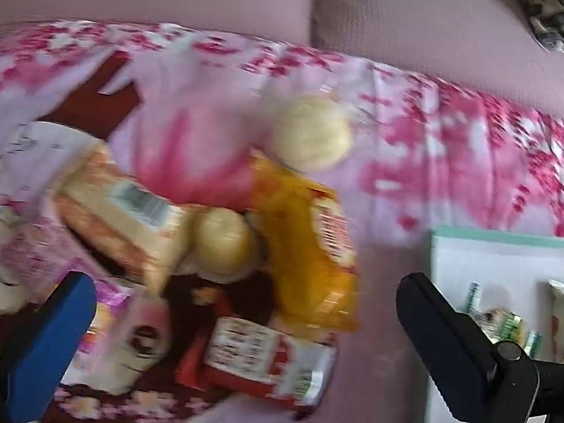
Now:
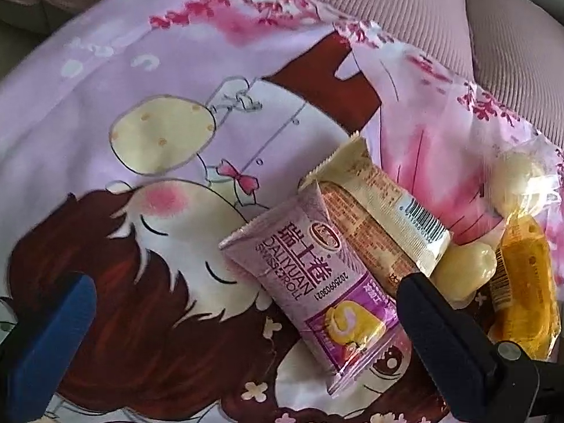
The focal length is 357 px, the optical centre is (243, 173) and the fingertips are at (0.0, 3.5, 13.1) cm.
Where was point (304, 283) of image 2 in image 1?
[26, 274]
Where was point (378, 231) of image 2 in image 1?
[100, 222]
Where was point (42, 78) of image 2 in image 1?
out of view
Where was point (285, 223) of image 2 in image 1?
[19, 231]
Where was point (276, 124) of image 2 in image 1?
[41, 153]
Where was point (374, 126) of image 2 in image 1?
[128, 126]
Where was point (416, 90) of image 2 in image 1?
[194, 75]
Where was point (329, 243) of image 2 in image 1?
[44, 240]
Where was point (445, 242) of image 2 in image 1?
[176, 218]
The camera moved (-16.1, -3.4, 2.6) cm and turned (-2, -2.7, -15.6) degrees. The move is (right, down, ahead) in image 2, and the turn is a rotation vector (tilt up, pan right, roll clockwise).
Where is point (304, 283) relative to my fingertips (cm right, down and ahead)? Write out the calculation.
In image 1: (26, 274)
Lens distortion: too large to triangulate
Depth by eye ≈ 16.4 cm
Right of the camera ≈ 2.9 cm
Down from the camera ≈ 5.3 cm
Offset = (right, down, depth) - fingertips = (2.9, 5.3, 16.4) - (0.0, 3.5, 13.1) = (2.9, 1.8, 3.3) cm
Is that point where the fingertips would close? no
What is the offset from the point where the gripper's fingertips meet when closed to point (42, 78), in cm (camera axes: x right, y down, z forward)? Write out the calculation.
In image 1: out of view, so can't triangulate
Depth by eye ≈ 23.7 cm
Right of the camera ≈ -15.6 cm
Down from the camera ≈ -7.3 cm
Offset = (right, down, depth) - fingertips = (-15.6, -7.3, 23.7) - (0.0, 3.5, 13.1) = (-15.6, -10.8, 10.6) cm
Is that point where the fingertips would close? no
